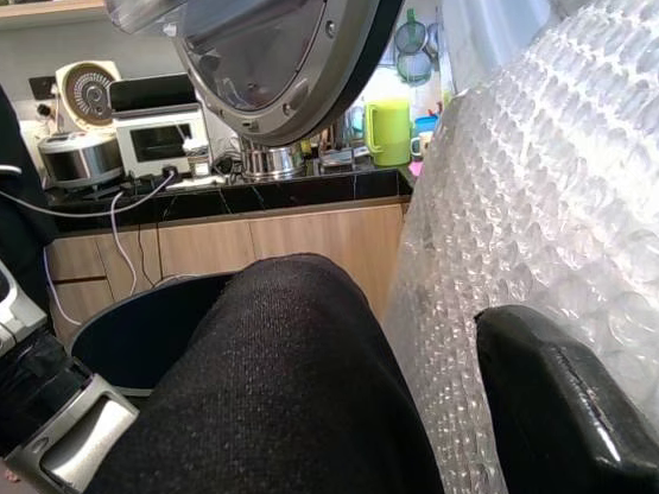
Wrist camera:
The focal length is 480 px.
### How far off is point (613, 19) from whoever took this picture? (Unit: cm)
Roughly 12.1 cm from the viewpoint.

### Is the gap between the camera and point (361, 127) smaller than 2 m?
yes

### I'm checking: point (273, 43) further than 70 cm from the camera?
no

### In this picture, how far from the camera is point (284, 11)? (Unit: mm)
About 370 mm.

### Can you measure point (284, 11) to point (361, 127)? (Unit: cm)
I'd say 90.7 cm.

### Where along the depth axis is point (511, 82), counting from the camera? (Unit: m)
I'd estimate 0.170 m.

